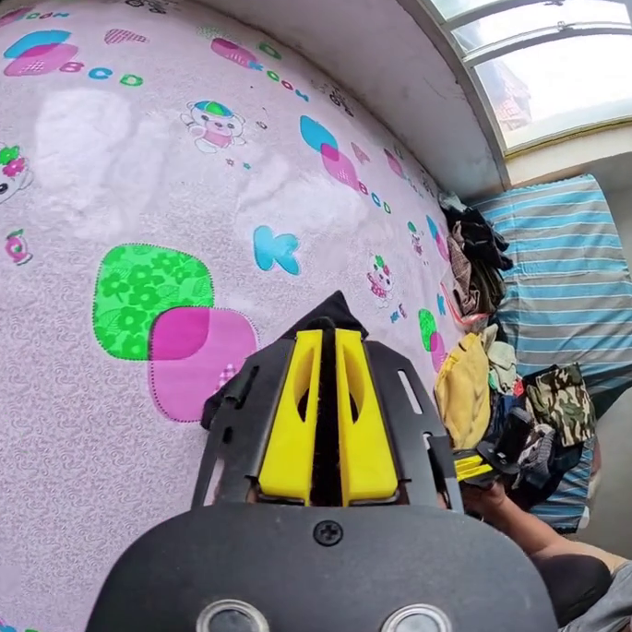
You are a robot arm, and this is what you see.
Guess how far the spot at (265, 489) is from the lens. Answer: About 5.8cm.
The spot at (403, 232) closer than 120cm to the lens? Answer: yep
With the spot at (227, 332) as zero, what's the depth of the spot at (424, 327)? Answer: The spot at (424, 327) is 37.5cm farther back.
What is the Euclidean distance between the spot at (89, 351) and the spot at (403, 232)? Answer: It comes to 73.7cm.
